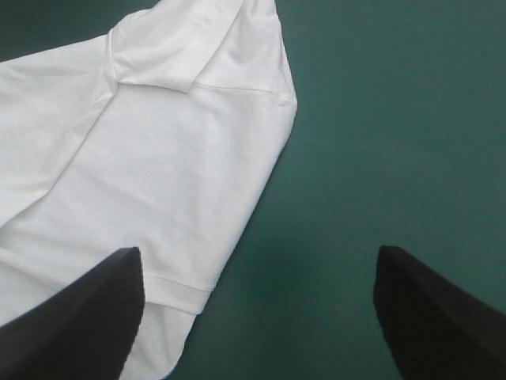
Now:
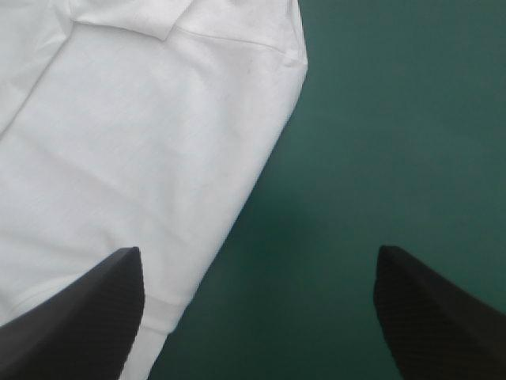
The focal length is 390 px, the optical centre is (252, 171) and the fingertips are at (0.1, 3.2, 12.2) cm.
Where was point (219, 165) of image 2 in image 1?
[232, 182]
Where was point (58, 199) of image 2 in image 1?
[108, 215]
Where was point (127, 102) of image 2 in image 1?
[160, 140]
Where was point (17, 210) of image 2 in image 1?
[77, 226]
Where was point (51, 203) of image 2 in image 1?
[103, 219]
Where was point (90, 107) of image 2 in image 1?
[131, 145]
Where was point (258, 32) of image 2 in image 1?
[258, 82]
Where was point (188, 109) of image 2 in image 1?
[207, 142]
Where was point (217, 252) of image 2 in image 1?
[234, 247]
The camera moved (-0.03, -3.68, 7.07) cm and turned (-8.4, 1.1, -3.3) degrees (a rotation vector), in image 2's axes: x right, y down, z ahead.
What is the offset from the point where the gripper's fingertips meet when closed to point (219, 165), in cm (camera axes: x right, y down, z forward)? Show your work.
In image 1: (232, 182)
Lens distortion: small
Corrected for the turn = (232, 182) rotated by (8.4, -1.1, 3.3) degrees = (225, 123)
Shift in y = 123 - 165 = -42 px
Pixels from centre = 123 - 171 = -48 px
Depth = (focal length * move down - pixels from centre * move ahead) / shift = (390 * (-3.68) - (-48) * 7.07) / (-42) = (-1435.2 - (-339.36)) / (-42) = -1095.84 / (-42) = 26.1 cm
Right of the camera = (x - centre x) * depth / focal length = (219 - 252) * 26.1 / 390 = -2.2 cm
Down from the camera = (y - centre y) * depth / focal length = (165 - 171) * 26.1 / 390 = -0.4 cm
Offset = (right, down, depth) - fingertips = (-2.2, -0.4, 26.1) - (0.1, 3.2, 12.2) = (-2.3, -3.6, 13.9) cm
Is that point where the fingertips would close? no
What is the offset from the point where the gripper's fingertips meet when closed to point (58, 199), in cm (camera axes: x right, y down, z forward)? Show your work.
In image 1: (108, 215)
Lens distortion: small
Corrected for the turn = (108, 215) rotated by (8.4, -1.1, 3.3) degrees = (99, 149)
Shift in y = 149 - 199 = -50 px
Pixels from centre = 149 - 171 = -22 px
Depth = (focal length * move down - pixels from centre * move ahead) / shift = (390 * (-3.68) - (-22) * 7.07) / (-50) = (-1435.2 - (-155.54)) / (-50) = -1279.66 / (-50) = 25.6 cm
Right of the camera = (x - centre x) * depth / focal length = (58 - 252) * 25.6 / 390 = -12.7 cm
Down from the camera = (y - centre y) * depth / focal length = (199 - 171) * 25.6 / 390 = 1.8 cm
Offset = (right, down, depth) - fingertips = (-12.7, 1.8, 25.6) - (0.1, 3.2, 12.2) = (-12.8, -1.4, 13.4) cm
Is that point where the fingertips would close? no
